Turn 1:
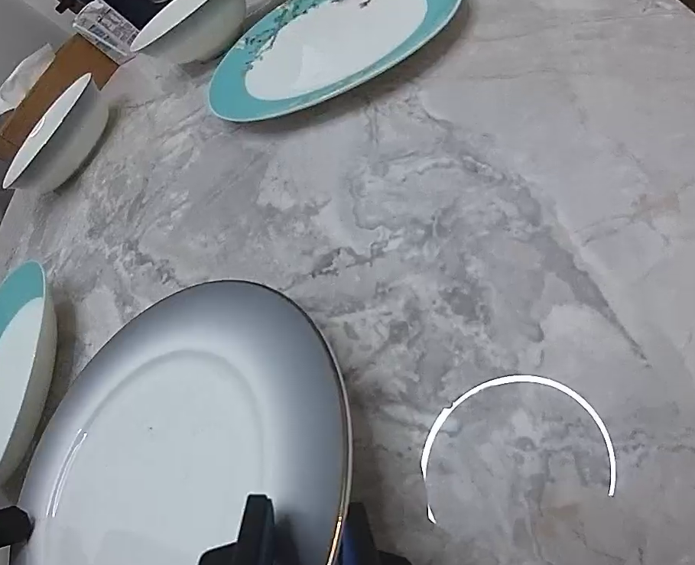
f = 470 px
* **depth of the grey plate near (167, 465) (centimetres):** 16.1
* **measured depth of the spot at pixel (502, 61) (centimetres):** 21.2
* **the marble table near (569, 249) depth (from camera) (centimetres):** 15.0
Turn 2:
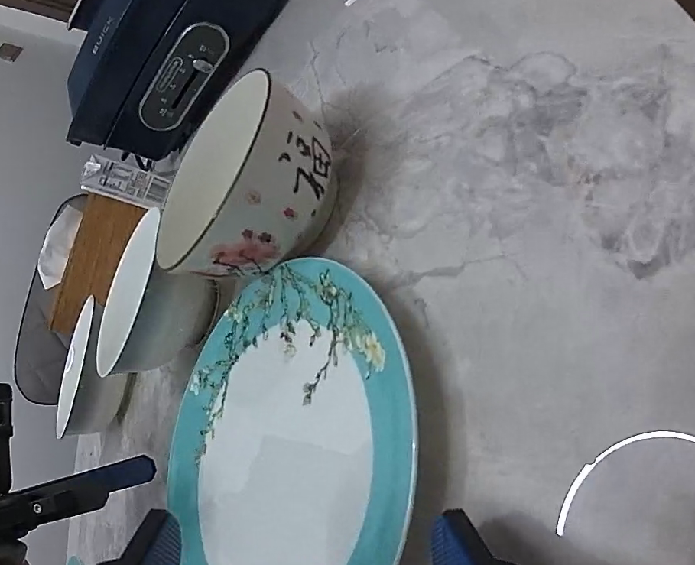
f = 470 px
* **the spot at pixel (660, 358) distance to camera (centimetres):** 9.7
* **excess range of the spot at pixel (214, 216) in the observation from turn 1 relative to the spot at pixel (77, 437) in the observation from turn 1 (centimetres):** 5.6
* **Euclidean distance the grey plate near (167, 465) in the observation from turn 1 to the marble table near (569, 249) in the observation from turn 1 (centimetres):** 16.8
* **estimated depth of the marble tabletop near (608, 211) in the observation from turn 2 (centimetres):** 12.2
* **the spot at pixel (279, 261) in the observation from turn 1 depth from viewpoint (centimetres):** 21.0
